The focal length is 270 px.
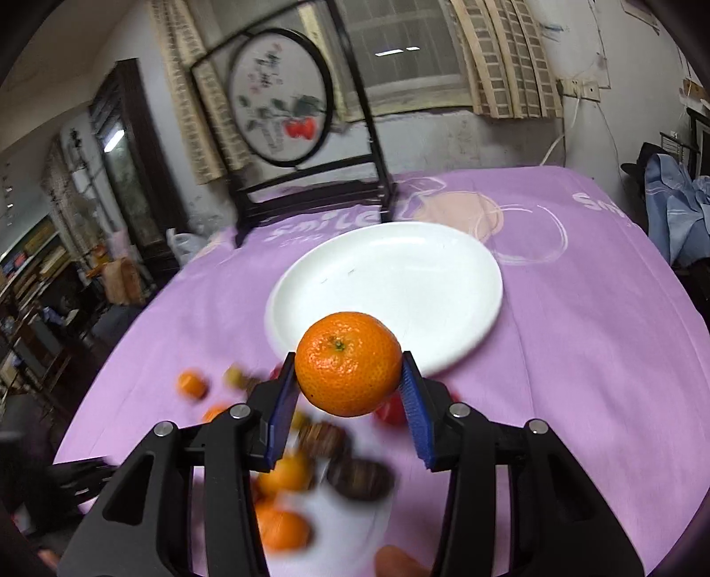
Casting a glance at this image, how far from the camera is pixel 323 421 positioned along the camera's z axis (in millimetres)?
199

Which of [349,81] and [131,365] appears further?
[349,81]

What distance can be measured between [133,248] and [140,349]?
5.542 feet

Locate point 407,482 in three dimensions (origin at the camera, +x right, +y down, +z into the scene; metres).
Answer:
(0.040, 0.137, 0.157)

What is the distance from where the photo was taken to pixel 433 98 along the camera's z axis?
2.696 ft

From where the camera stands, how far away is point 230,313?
377mm

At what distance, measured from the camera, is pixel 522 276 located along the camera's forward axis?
0.267 metres

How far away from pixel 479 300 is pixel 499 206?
220 mm

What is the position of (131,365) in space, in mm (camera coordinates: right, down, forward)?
(-372, 127, 337)

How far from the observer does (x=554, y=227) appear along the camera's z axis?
30.5 cm

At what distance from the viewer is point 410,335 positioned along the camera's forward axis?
0.844ft

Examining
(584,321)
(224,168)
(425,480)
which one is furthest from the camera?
(224,168)

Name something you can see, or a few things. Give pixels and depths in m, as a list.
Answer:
- white oval plate (399,275): 0.333 m
- round painted panel (284,97): 0.396 m
- orange mandarin (349,362): 0.097 m

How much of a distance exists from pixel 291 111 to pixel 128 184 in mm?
1544

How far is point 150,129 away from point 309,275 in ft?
5.267

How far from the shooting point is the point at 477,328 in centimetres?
21.5

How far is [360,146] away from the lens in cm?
102.4
